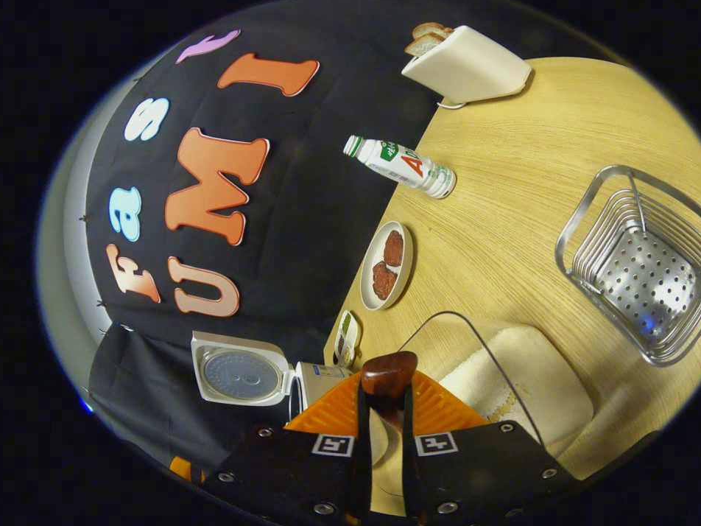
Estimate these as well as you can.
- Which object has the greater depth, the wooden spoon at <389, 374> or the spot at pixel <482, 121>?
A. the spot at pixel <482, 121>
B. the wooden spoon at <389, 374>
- A
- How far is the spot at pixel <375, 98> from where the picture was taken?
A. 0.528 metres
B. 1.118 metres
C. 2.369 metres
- A
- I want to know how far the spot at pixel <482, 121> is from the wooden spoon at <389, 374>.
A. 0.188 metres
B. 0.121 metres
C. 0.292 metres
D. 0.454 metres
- D
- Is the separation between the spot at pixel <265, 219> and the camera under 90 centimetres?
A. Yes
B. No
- A
